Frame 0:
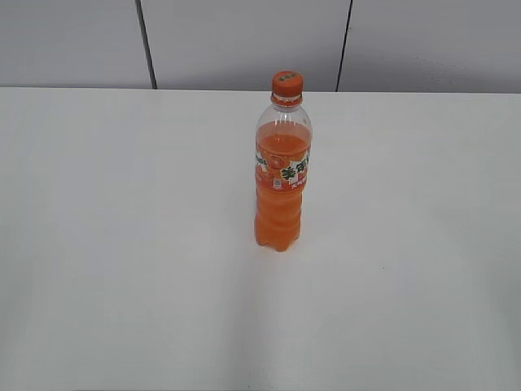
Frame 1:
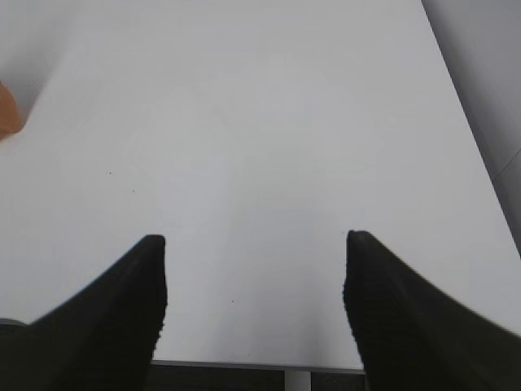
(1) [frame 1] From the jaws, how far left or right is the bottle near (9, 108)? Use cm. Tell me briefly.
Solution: Looks like 24.1 centimetres left.
